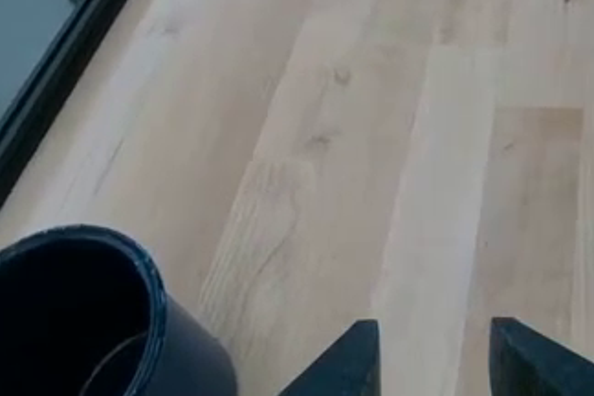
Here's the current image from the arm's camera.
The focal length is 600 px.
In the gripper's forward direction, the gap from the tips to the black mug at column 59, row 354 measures 0.142 m.
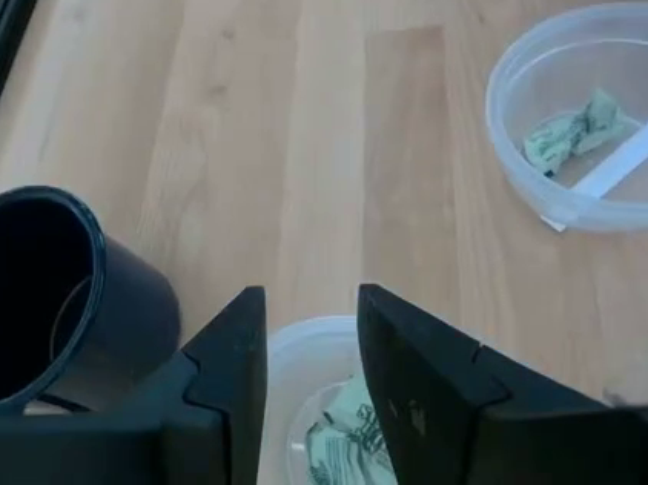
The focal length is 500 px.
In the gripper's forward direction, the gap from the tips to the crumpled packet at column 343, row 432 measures 0.077 m.
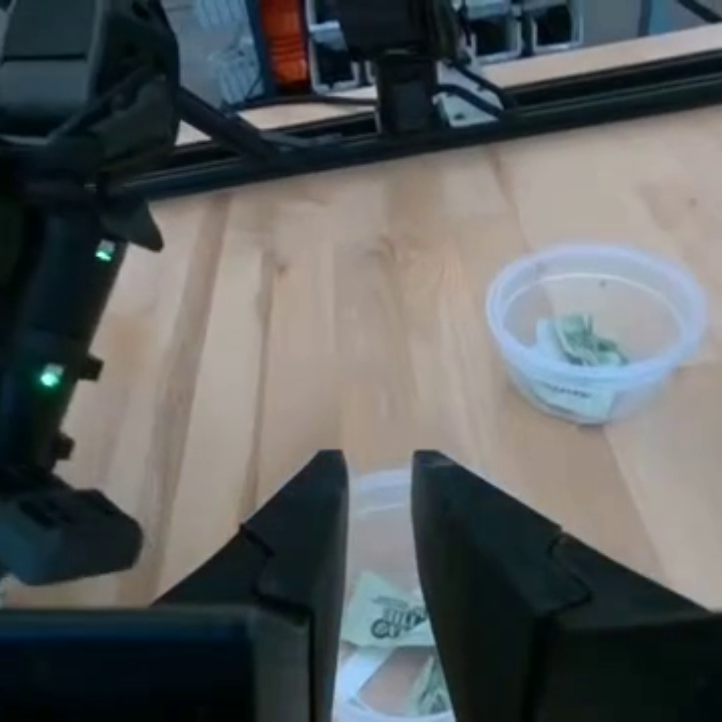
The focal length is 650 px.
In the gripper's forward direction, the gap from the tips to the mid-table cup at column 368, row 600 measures 0.139 m.
